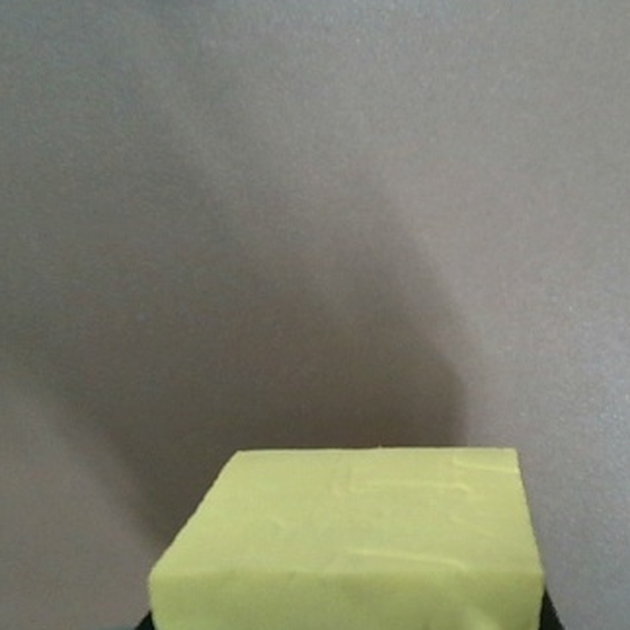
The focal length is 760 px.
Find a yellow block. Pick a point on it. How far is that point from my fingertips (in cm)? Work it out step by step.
Where the fingertips would meet: at (364, 616), depth ≈ 16.4 cm
Yellow block: at (348, 595), depth ≈ 11.7 cm
Ahead = object depth - fingertip depth = 11.7 - 16.4 = -4.7 cm
Right of the fingertips ≈ 0.0 cm
Down from the fingertips ≈ -2.1 cm
Distance = sqrt(ahead^2 + right^2 + down^2) = sqrt((-4.7)^2 + 0.0^2 + (-2.1)^2) = 5.1 cm
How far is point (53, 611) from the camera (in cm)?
20.4
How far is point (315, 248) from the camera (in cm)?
18.7
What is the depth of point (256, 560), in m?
0.12
